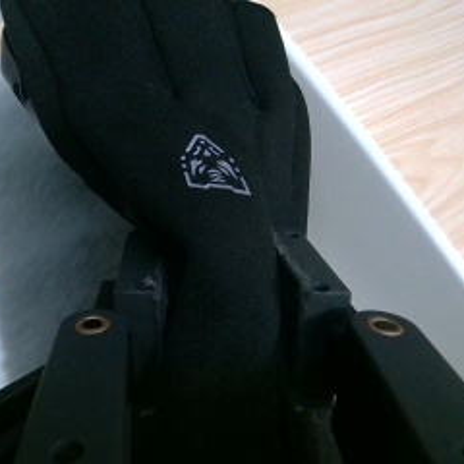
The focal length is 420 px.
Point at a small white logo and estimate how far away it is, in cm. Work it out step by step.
Position in the image: (211, 169)
Endpoints: (180, 159), (238, 166)
Size in the image = √((238 − 180)² + (166 − 159)²) = 58 px
Real size ≈ 1.3 cm
Depth = focal length × real size / size in the image = 420 × 1.3 / 58 = 9.4 cm
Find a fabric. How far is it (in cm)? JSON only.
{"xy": [221, 319], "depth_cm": 8.1}
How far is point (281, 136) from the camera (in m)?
0.12
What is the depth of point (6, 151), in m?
0.23
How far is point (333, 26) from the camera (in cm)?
32.0
